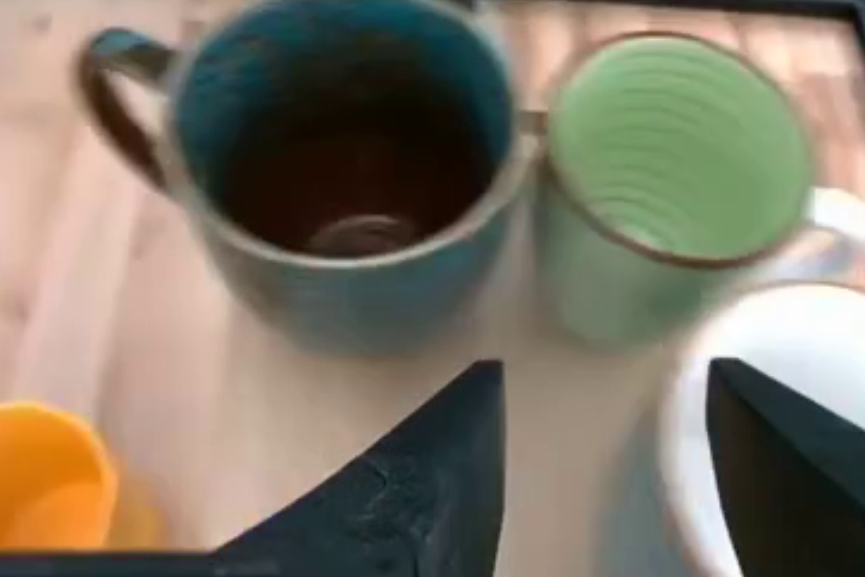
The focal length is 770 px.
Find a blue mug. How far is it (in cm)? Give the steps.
Pixel: (349, 48)
Endpoints: (204, 237), (467, 17)
Size in pixels = sqrt((467 - 204)**2 + (237 - 17)**2) = 343 px
Physical size ~ 9.7 cm
Distance from the camera = focal length * physical size / size in pixels = 770 * 9.7 / 343 = 21.8 cm
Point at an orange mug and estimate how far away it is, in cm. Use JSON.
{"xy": [5, 485], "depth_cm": 34.7}
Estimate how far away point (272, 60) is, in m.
0.231
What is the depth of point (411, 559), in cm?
5.7
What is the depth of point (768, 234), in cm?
22.5
